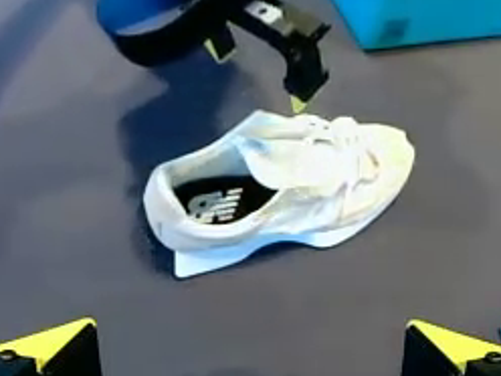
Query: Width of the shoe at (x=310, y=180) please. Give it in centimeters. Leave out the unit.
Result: 12.2
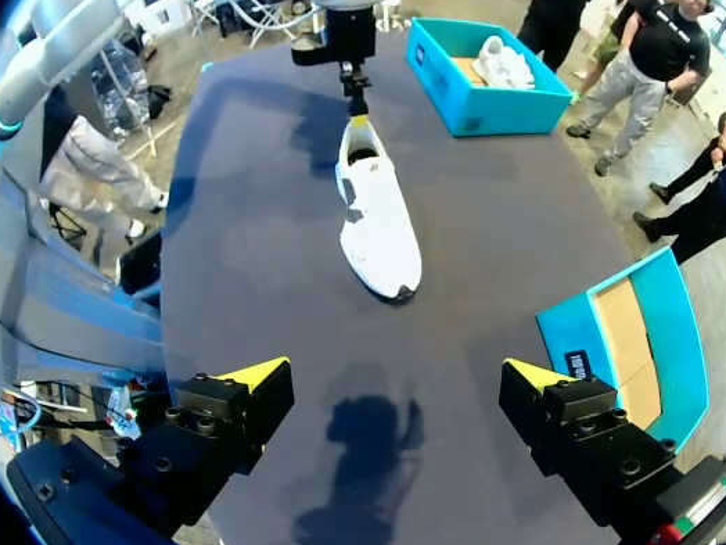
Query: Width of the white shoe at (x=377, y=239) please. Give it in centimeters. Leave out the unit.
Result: 9.1
